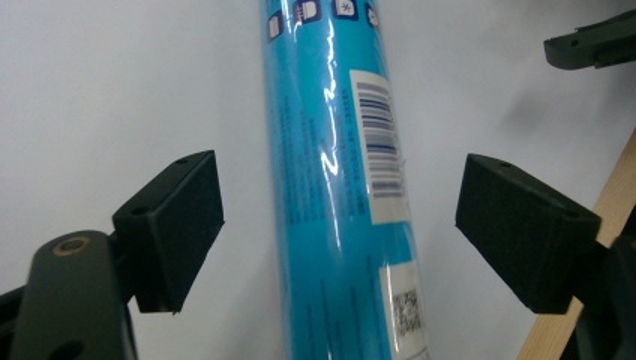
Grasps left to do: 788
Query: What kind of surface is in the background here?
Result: It is a plain, whitish surface with a strip of light wood at the right edge.
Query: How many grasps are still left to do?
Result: 788 grasps
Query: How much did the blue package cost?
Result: I can't tell its price from the photo.
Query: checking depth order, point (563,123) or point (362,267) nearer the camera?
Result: Point (362,267)
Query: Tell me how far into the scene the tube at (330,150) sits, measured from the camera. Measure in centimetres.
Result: ~12.1 cm
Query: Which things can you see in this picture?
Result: I can see a shiny blue cylindrical package with white labels, black gripper fingers, another dark part at the upper right and a strip of light wood.
